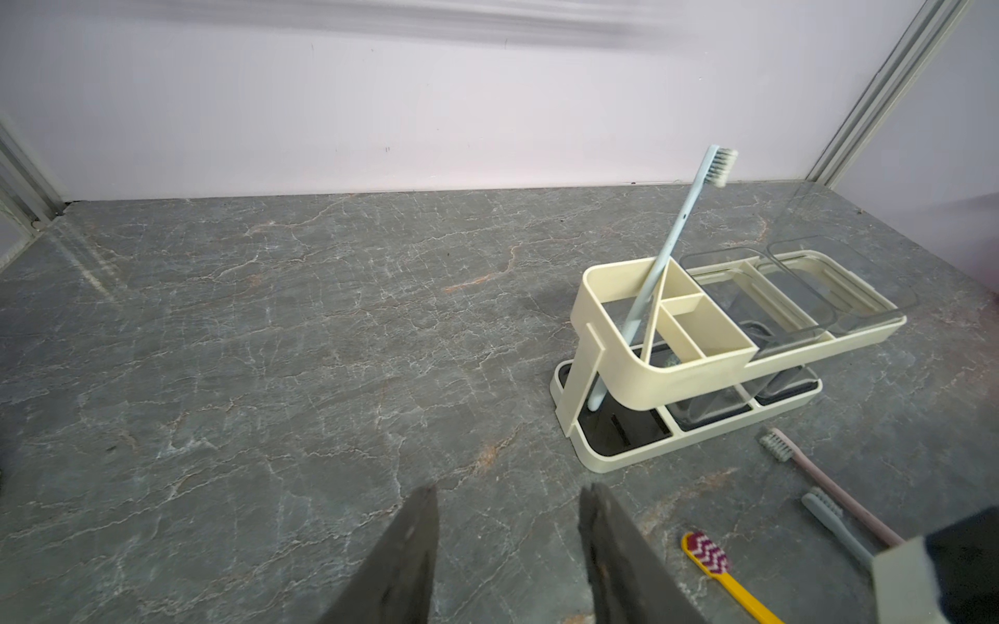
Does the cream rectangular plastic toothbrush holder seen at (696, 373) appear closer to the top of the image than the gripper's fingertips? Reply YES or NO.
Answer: YES.
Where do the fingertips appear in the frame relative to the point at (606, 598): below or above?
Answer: The fingertips appear above the point at (606, 598) in the frame.
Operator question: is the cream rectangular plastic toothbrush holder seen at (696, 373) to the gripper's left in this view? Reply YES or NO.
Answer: NO
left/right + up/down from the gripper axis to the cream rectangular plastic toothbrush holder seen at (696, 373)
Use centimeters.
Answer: The gripper should go 10.0 centimeters right and 2.3 centimeters down.
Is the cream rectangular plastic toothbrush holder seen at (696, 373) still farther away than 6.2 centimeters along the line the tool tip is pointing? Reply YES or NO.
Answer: YES
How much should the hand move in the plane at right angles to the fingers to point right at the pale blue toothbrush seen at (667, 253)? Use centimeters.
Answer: Slide 10.7 centimeters right and 1.4 centimeters up.
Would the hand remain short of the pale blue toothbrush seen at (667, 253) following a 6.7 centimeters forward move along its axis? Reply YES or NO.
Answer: YES
